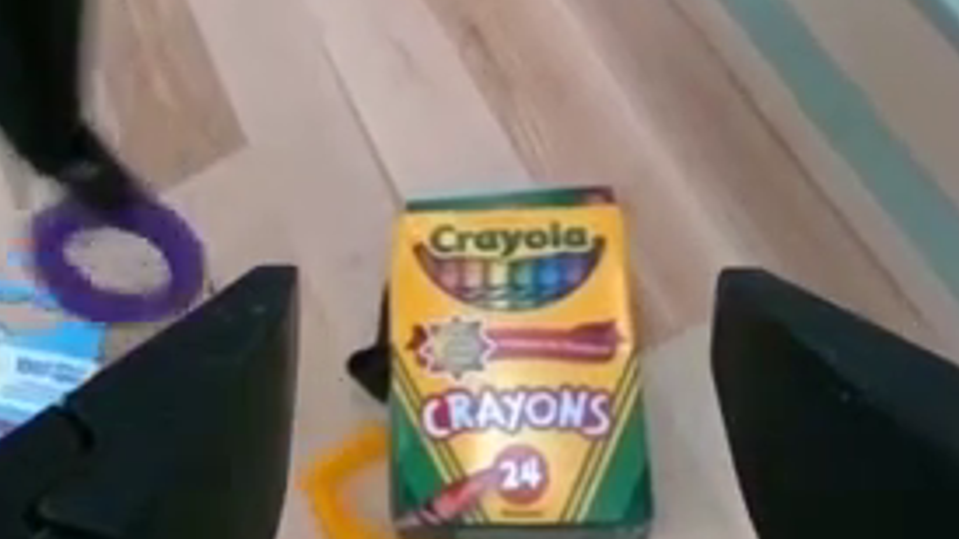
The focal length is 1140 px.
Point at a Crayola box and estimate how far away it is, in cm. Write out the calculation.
Pixel: (519, 425)
Edges: (394, 369), (639, 364)
Apparent size = √((639 - 394)² + (369 - 364)²) = 245 px
Real size ≈ 7.1 cm
Distance from the camera = focal length · real size / apparent size = 1140 · 7.1 / 245 = 33.0 cm
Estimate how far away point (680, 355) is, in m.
0.355
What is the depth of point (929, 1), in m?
0.243
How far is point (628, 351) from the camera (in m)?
0.332
